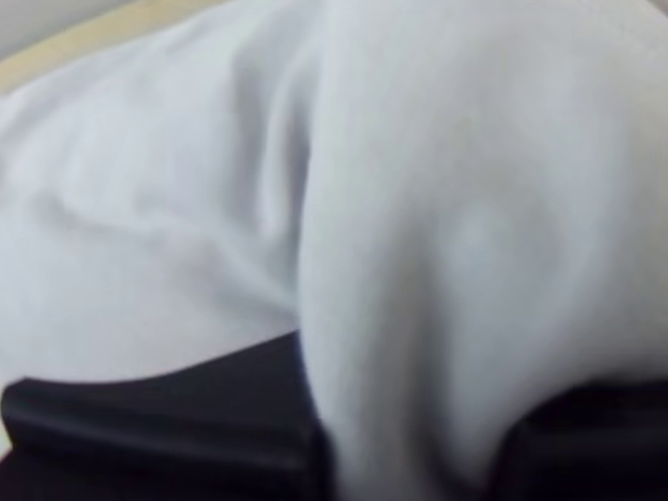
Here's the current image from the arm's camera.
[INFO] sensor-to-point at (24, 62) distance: 24 centimeters
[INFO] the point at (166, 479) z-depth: 4 centimeters
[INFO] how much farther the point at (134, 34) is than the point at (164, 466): 19 centimeters
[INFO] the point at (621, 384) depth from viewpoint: 5 centimeters
